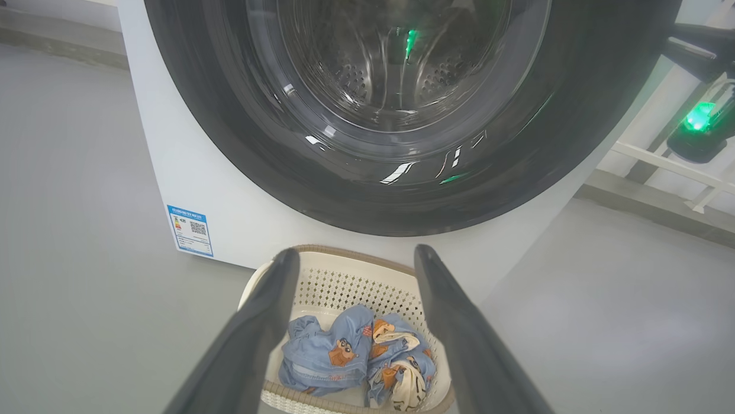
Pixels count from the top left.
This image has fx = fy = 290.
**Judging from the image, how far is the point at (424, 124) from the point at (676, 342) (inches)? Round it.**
37 inches

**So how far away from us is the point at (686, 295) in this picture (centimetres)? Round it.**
89 centimetres

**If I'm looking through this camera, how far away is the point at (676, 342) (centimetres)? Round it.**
71 centimetres

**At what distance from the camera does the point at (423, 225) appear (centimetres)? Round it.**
39 centimetres

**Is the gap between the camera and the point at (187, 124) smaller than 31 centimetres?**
No

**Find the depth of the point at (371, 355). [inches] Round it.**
18 inches

